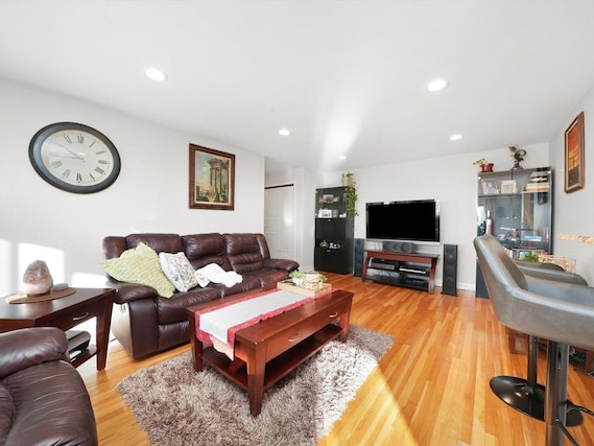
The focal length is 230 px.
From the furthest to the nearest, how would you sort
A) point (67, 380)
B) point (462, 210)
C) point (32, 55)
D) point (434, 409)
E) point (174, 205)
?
point (462, 210) > point (174, 205) > point (32, 55) > point (434, 409) > point (67, 380)

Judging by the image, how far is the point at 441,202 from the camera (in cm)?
414

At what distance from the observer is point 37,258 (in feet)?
6.84

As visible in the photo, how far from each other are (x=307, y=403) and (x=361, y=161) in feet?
13.1

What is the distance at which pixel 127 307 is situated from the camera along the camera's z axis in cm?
179

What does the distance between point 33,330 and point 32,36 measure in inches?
71.5

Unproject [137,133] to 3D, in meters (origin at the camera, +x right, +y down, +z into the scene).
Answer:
(-1.87, -1.05, 2.71)

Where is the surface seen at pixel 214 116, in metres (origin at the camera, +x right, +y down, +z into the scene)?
(-0.94, -1.20, 2.63)

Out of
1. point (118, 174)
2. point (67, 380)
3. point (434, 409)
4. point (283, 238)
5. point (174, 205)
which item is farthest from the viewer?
point (283, 238)

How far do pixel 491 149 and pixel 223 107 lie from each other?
13.2ft

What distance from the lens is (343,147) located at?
12.1 feet

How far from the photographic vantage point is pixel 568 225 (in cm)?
252

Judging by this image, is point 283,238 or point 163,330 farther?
point 283,238

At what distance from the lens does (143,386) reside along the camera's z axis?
1520 millimetres

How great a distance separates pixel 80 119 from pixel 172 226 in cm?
140

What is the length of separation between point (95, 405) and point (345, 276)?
4058 mm

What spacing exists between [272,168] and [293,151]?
4.58 feet

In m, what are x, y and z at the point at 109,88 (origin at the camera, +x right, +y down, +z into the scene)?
(-1.69, -1.21, 2.08)

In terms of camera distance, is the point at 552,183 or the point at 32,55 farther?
the point at 552,183

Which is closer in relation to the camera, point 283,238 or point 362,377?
point 362,377

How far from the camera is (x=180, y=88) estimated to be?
6.82 ft

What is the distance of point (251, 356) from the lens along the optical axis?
50.4 inches

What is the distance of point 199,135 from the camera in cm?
323
